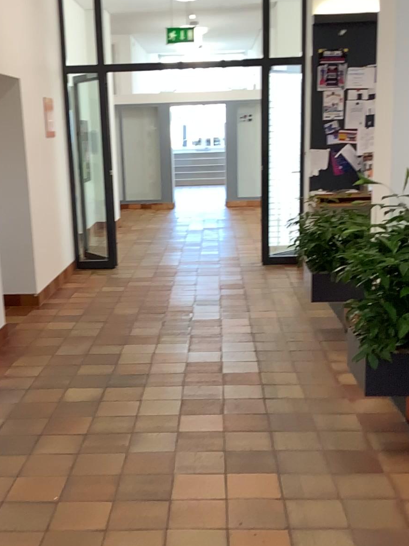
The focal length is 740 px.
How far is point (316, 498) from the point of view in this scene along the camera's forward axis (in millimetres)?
3272

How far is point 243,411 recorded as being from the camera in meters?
4.28

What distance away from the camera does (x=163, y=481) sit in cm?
346

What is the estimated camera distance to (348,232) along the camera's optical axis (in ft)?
13.1

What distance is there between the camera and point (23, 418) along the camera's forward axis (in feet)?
13.9

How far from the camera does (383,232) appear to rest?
12.1 feet

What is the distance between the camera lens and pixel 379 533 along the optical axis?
298 cm

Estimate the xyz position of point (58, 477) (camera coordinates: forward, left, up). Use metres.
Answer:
(3.51, 0.70, -0.98)

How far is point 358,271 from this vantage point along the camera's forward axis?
146 inches

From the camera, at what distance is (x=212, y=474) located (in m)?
3.53
